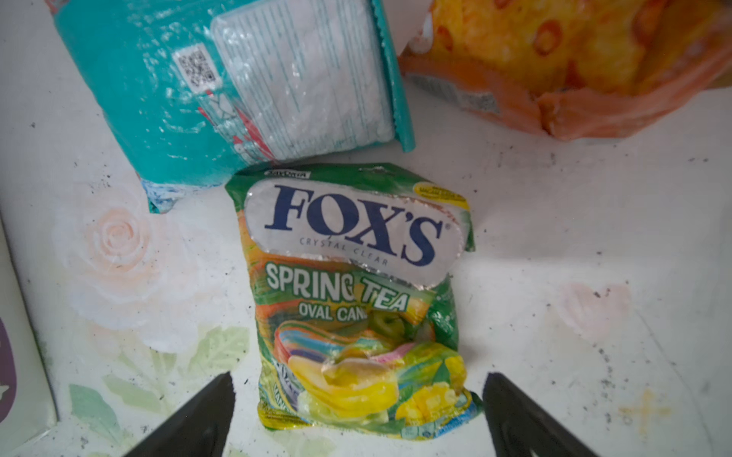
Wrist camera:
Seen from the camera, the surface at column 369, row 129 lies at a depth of 11.6 centimeters.
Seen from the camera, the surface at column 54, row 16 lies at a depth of 8.6 centimeters.
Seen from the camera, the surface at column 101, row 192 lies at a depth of 15.9 centimeters.
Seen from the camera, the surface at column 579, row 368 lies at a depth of 14.4 centimeters.
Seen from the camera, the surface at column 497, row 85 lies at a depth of 8.8 centimeters.
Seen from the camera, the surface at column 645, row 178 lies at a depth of 12.6 centimeters.
